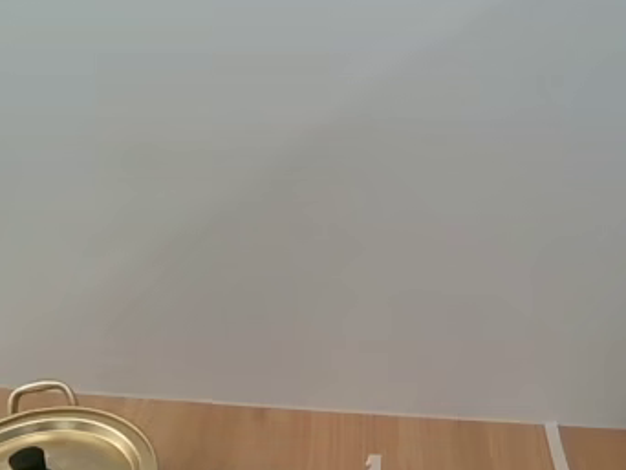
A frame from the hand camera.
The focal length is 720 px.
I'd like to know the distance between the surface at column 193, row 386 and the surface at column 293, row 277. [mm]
161 millimetres or so.

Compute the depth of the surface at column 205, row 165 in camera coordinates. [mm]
Depth: 582 millimetres.

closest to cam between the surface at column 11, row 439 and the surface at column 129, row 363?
I'd say the surface at column 11, row 439.

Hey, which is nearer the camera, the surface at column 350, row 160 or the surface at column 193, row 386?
The surface at column 350, row 160 is the nearer one.

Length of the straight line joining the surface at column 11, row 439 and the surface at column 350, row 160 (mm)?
About 337 millimetres apart.

